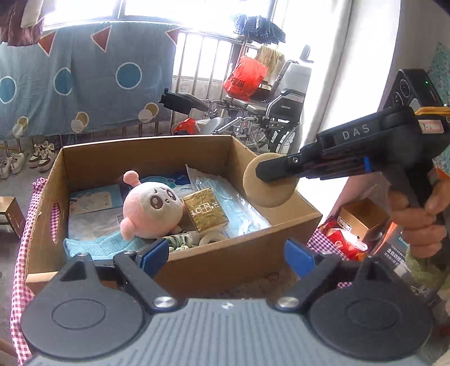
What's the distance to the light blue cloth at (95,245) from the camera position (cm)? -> About 24.4 cm
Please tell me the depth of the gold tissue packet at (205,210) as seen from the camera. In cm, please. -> About 33.5 cm
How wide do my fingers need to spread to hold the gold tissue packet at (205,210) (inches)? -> About 2.1 in
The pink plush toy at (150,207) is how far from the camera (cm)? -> About 27.1 cm
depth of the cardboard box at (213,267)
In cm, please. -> About 22.6 cm
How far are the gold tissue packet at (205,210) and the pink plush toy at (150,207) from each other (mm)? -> About 94 mm
